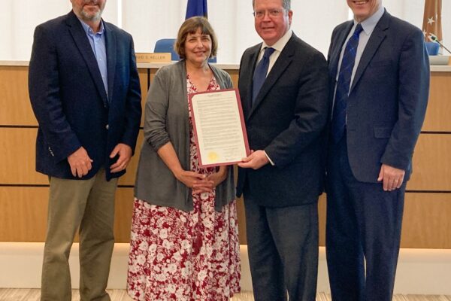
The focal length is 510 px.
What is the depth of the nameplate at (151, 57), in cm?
304.3
